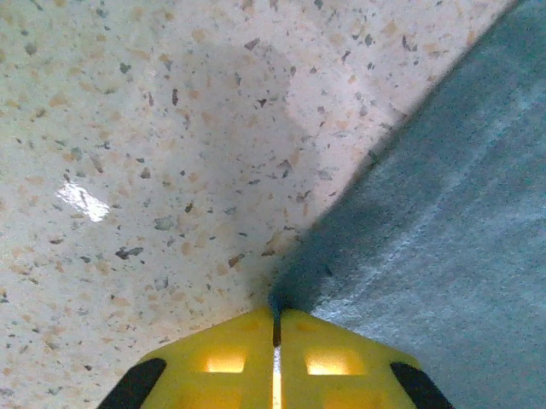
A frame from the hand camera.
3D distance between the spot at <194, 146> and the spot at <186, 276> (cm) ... 3.3
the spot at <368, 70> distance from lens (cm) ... 7.6
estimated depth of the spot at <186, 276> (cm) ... 8.5
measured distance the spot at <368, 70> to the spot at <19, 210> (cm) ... 8.5
